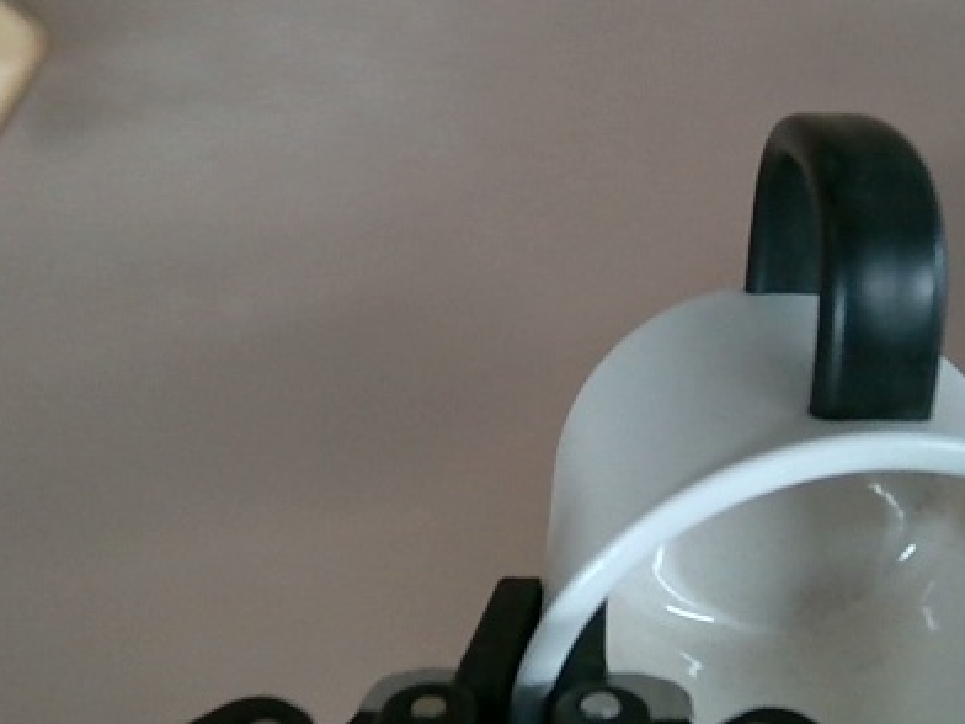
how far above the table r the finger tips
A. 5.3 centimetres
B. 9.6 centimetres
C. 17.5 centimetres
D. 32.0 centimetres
D.
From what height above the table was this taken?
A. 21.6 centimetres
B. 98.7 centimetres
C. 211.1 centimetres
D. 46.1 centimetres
D.
